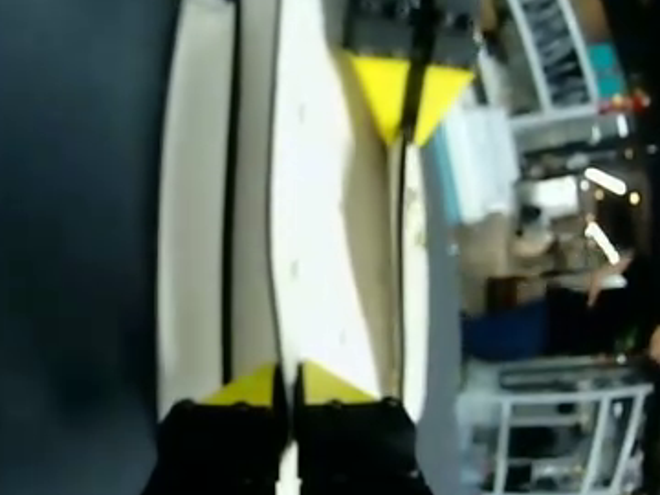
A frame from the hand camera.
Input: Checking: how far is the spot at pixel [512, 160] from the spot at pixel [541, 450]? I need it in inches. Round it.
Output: 117 in
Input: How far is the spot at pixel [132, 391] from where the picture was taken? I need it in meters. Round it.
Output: 0.11 m
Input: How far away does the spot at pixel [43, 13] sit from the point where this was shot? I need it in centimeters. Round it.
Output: 8 cm
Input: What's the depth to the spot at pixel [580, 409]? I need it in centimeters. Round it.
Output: 269 cm
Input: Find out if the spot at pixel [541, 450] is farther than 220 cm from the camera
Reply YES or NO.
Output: YES
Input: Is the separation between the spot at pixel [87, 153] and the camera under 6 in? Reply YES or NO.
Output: YES
